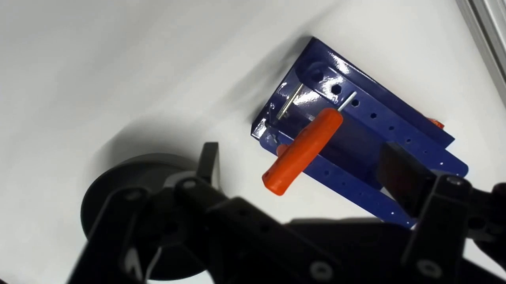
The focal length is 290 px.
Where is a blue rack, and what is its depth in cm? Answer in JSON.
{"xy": [382, 120], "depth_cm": 28.4}
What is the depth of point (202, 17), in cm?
33.1
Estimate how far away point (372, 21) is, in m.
0.326
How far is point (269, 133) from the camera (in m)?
0.347
